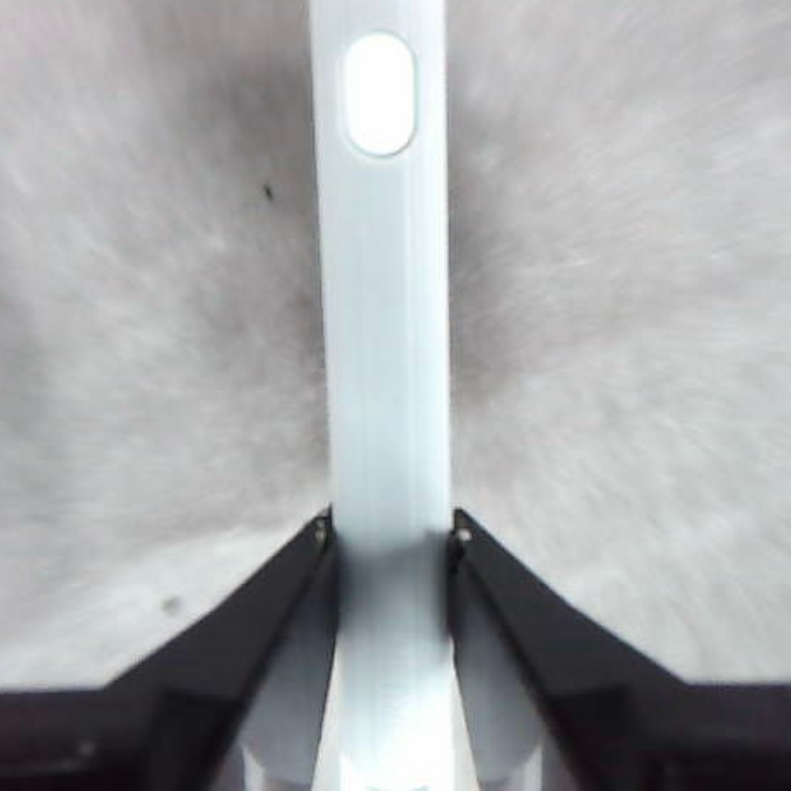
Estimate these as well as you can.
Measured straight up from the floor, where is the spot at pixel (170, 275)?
Roughly 0.0 cm.
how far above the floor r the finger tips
Roughly 9.6 cm.
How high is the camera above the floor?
Roughly 23.0 cm.
